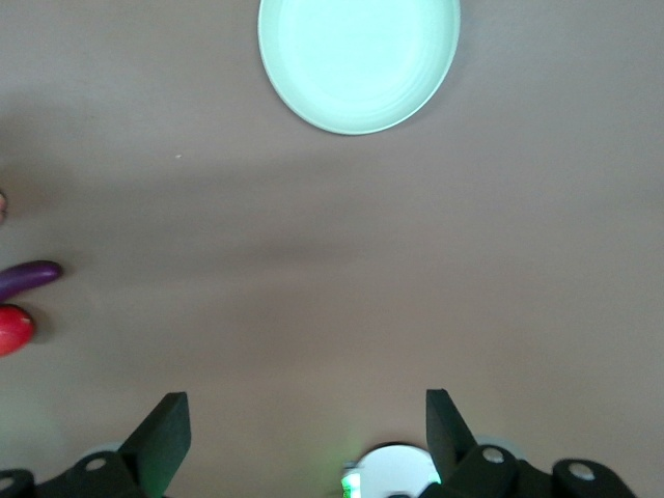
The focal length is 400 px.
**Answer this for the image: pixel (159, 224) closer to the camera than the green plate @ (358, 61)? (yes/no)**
no

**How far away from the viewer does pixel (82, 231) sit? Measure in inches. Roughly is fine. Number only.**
23

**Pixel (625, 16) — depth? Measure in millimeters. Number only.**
447

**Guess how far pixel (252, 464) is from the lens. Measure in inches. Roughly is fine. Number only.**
28

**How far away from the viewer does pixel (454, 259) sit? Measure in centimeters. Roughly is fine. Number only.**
56

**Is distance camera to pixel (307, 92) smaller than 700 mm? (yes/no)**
yes

